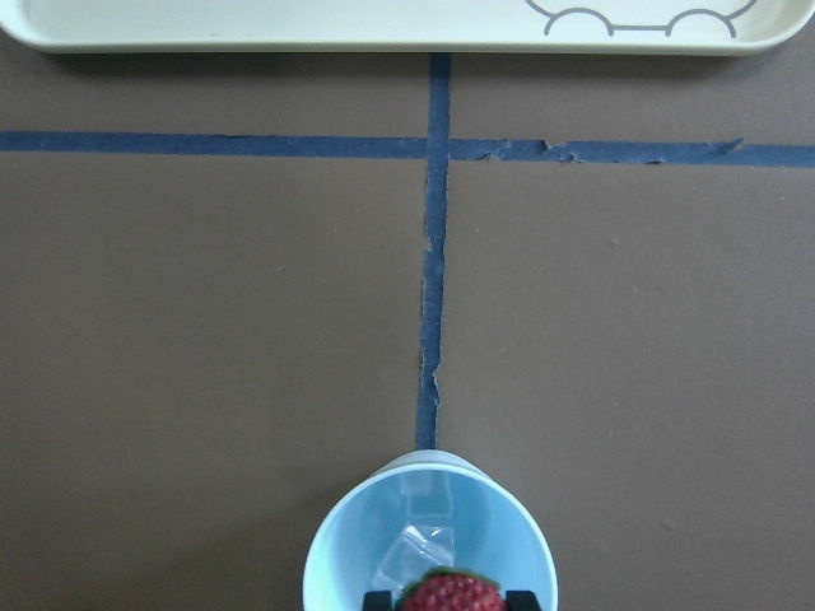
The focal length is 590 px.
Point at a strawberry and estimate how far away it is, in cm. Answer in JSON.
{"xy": [446, 588], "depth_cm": 15.3}
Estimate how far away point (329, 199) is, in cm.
27.1
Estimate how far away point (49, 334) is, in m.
0.274
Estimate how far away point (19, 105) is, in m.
0.281
